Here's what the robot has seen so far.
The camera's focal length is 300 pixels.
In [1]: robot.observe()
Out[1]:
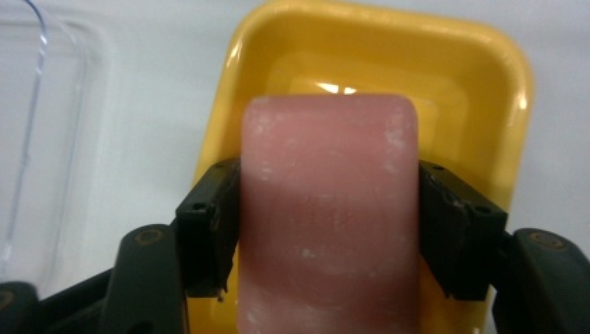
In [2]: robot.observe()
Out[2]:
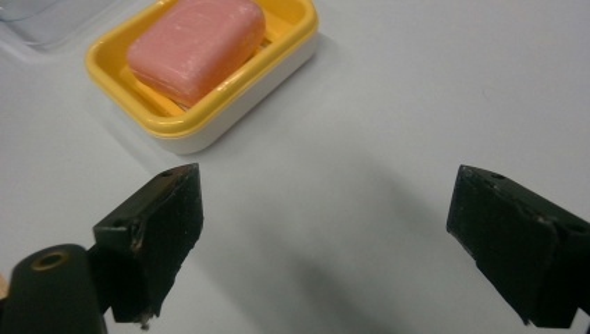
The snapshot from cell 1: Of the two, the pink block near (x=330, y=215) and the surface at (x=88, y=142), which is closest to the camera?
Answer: The pink block near (x=330, y=215).
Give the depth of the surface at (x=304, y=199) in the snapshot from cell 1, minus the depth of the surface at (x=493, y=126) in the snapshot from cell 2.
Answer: -0.117 metres.
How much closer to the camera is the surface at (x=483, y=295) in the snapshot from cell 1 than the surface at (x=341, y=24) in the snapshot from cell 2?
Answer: 0.165 metres.
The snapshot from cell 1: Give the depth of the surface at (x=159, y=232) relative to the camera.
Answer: Approx. 0.064 metres.
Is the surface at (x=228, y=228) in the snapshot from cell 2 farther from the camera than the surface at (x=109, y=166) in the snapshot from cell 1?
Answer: Yes.
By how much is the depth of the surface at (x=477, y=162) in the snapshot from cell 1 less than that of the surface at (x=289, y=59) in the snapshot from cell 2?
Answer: 0.092 metres.
